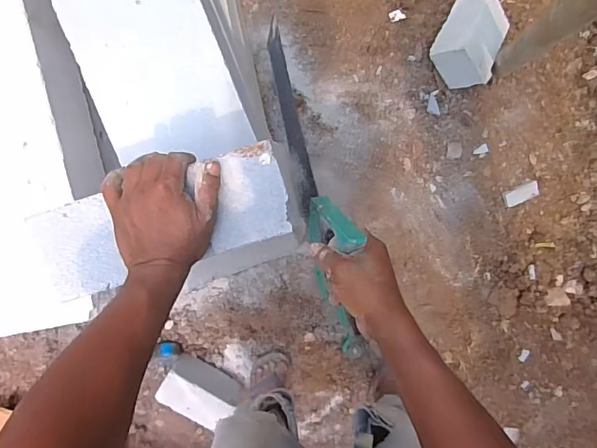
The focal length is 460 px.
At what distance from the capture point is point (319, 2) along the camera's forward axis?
1.069 m

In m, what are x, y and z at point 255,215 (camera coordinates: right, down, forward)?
(-0.044, -0.009, 0.482)

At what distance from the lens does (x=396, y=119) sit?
1.164 metres

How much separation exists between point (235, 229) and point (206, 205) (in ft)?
0.148

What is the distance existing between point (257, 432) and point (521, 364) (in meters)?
0.933

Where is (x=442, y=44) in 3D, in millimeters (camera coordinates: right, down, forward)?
(361, -446, 1107)

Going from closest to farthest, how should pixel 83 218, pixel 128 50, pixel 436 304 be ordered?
pixel 83 218, pixel 128 50, pixel 436 304

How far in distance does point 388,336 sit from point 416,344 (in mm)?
28

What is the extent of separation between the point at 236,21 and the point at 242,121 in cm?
36.8

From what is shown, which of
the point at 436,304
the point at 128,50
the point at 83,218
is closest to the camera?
the point at 83,218

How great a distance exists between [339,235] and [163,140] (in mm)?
337

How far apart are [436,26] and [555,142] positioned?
0.481m

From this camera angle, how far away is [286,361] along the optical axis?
1277 mm

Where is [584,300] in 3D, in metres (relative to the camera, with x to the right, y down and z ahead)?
(0.825, 0.220, 1.291)

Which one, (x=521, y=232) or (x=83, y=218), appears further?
(x=521, y=232)

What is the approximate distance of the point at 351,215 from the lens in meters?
1.105

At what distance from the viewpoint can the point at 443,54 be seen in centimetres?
109.8

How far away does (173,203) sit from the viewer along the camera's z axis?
0.444 meters

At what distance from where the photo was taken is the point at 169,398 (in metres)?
1.258

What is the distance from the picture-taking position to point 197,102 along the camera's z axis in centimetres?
67.7

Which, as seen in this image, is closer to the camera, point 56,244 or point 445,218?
point 56,244

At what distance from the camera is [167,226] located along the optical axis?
446 millimetres

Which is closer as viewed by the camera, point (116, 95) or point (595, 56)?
point (116, 95)
